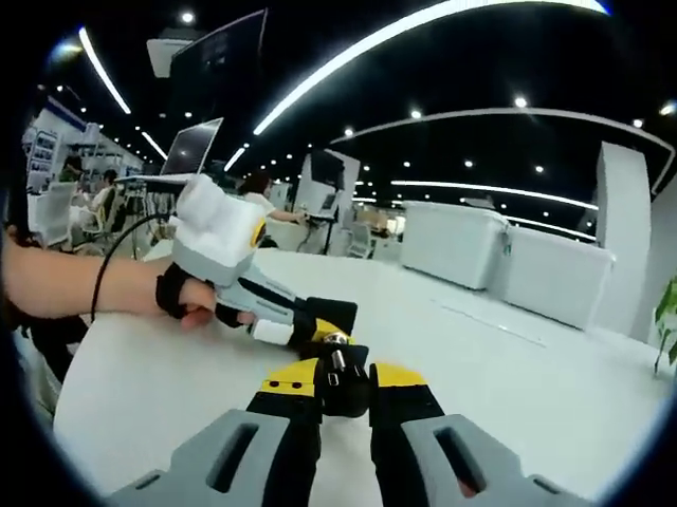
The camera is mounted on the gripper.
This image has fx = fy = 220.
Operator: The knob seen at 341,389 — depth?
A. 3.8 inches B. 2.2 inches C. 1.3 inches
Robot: A. 3.8 inches
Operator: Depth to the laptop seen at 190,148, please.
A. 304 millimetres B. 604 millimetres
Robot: B. 604 millimetres
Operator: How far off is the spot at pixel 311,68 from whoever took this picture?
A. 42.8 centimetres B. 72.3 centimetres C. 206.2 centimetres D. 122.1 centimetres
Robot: C. 206.2 centimetres
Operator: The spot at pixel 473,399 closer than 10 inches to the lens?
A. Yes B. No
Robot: A. Yes
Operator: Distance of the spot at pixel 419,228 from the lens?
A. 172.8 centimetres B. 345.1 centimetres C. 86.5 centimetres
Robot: C. 86.5 centimetres
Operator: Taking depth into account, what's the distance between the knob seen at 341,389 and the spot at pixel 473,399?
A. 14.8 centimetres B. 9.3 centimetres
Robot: A. 14.8 centimetres
